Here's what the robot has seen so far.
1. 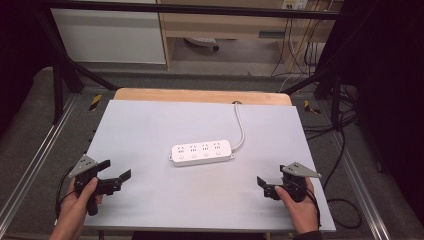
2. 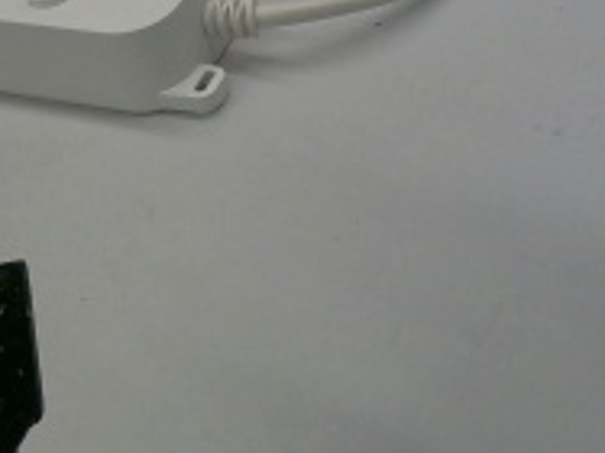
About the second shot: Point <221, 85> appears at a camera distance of 21.5 cm.
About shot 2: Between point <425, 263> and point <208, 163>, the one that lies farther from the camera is point <208, 163>.
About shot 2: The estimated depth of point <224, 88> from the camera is 21.7 cm.
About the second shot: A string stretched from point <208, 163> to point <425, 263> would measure 7.1 cm.
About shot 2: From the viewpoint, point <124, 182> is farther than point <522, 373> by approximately 5.1 cm.
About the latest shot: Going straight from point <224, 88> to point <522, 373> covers 12.2 cm.
